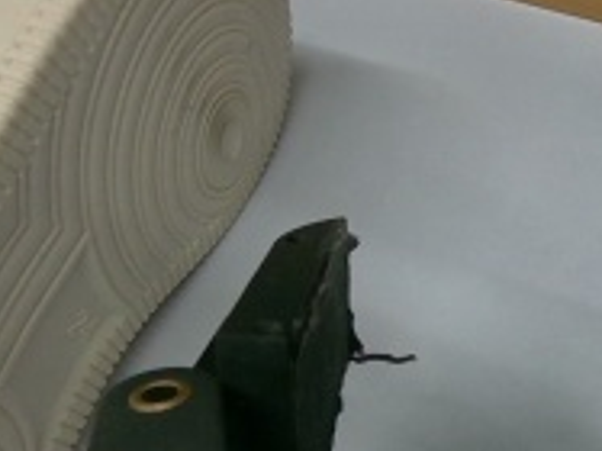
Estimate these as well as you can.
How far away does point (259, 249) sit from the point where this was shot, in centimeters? Around 17.4 centimeters
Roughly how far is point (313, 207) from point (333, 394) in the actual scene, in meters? Around 0.095 meters
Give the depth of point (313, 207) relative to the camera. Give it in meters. Around 0.178 meters
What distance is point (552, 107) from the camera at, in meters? Around 0.183 meters
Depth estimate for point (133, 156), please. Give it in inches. Around 5.5 inches
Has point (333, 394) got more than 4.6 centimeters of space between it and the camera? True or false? True
